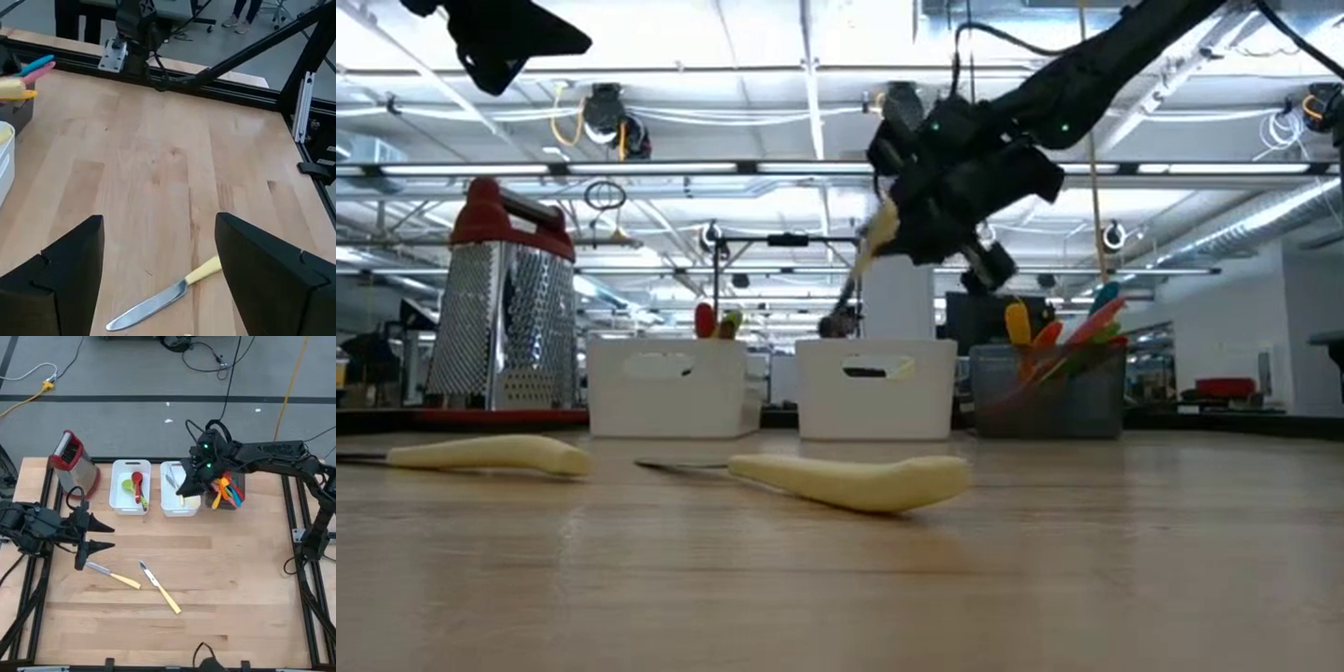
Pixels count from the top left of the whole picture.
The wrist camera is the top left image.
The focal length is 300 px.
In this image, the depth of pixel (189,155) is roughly 546 millimetres.
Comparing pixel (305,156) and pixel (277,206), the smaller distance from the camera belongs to pixel (277,206).
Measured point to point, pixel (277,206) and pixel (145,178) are 214 millimetres apart.
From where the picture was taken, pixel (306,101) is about 677 millimetres away.
